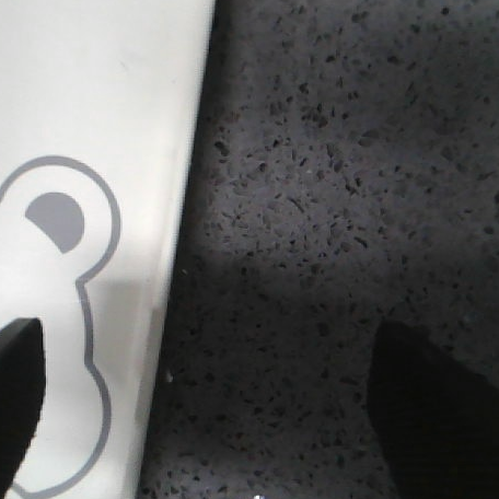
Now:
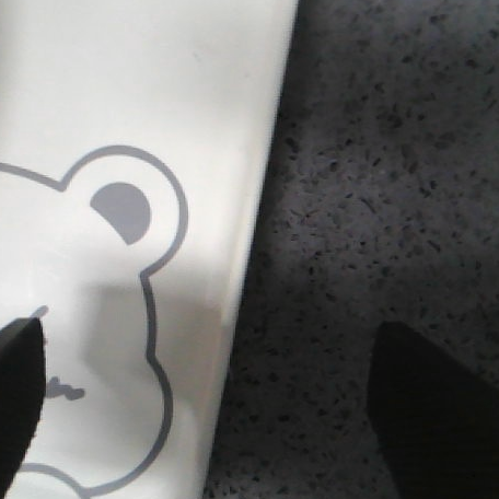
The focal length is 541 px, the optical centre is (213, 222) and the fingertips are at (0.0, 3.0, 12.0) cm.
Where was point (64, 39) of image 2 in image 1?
out of view
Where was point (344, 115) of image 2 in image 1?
[270, 117]
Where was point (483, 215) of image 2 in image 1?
[408, 209]
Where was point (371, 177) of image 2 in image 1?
[298, 177]
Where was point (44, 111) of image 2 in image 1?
out of view
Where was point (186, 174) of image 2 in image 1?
[116, 181]
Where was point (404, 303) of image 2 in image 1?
[334, 300]
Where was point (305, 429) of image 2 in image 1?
[243, 428]
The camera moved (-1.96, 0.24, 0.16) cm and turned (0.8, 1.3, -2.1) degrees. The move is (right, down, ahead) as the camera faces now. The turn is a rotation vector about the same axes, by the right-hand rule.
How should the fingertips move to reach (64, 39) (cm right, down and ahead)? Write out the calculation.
In image 1: out of view, so can't triangulate
Estimated depth ≈ 13.7 cm
Right of the camera = (x - centre x) × depth / focal length = (64 - 213) × 13.7 / 541 = -3.8 cm
Down from the camera = (y - centre y) × depth / focal length = (39 - 222) × 13.7 / 541 = -4.6 cm
Offset = (right, down, depth) - fingertips = (-3.8, -4.6, 13.7) - (0.0, 3.0, 12.0) = (-3.8, -7.6, 1.7) cm
If I closed now, would that point be between the fingertips? no
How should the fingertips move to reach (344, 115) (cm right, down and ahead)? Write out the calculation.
In image 1: (270, 117)
Lens distortion: small
Corrected for the turn = (270, 117) rotated by (-0.8, -1.3, 2.1) degrees = (261, 127)
Disparity in x = 261 - 344 = -83 px
Pixels from centre = 261 - 213 = 48 px
Depth = (focal length × move right - pixels from centre × move ahead) / disparity = (541 × (-1.96) - 48 × 0.16) / (-83) = (-1060.36 - 7.68) / (-83) = -1068.04 / (-83) = 12.9 cm
Right of the camera = (x - centre x) × depth / focal length = (344 - 213) × 12.9 / 541 = 3.1 cm
Down from the camera = (y - centre y) × depth / focal length = (115 - 222) × 12.9 / 541 = -2.6 cm
Offset = (right, down, depth) - fingertips = (3.1, -2.6, 12.9) - (0.0, 3.0, 12.0) = (3.1, -5.6, 0.9) cm
If I closed now, would that point be between the fingertips? no
